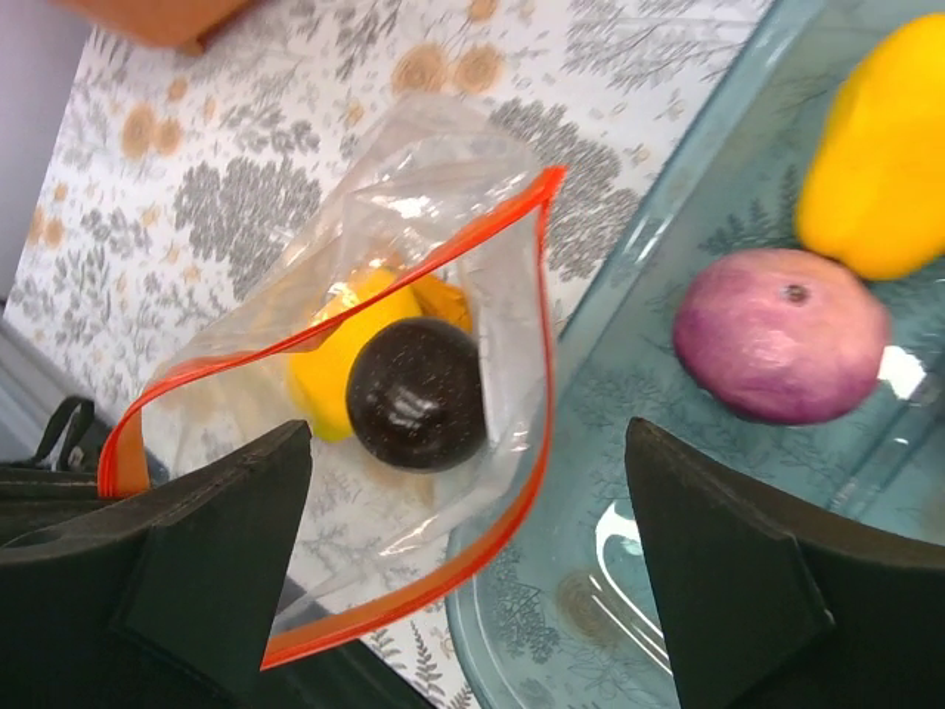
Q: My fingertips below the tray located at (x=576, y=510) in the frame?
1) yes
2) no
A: 2
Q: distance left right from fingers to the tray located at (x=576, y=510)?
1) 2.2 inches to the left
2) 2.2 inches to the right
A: 2
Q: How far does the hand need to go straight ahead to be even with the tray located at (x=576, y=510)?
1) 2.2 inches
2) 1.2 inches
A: 1
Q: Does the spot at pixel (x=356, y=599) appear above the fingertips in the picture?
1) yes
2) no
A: 2
